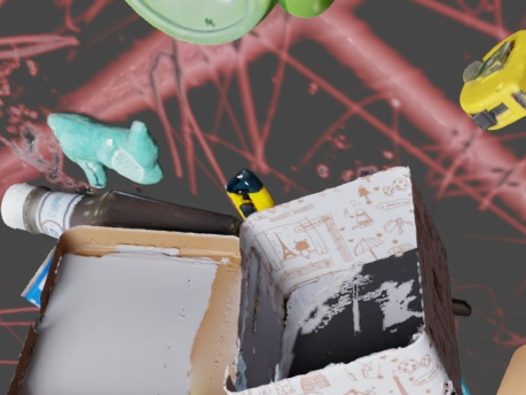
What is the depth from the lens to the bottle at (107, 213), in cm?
80.9
